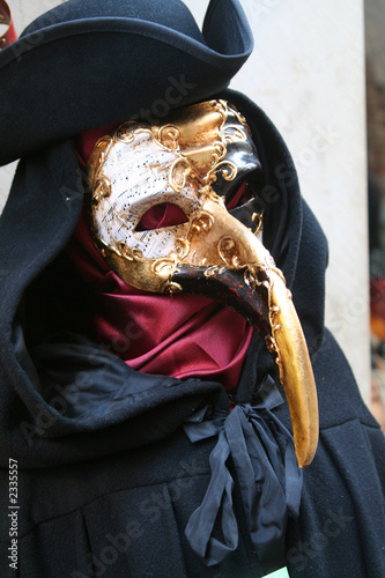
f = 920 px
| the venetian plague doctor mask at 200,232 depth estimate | 76.9 centimetres |
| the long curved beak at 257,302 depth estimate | 73.7 centimetres |
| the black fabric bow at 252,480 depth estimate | 73.3 centimetres |
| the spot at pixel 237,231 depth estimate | 75.4 centimetres |
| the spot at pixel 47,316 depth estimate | 84.9 centimetres |
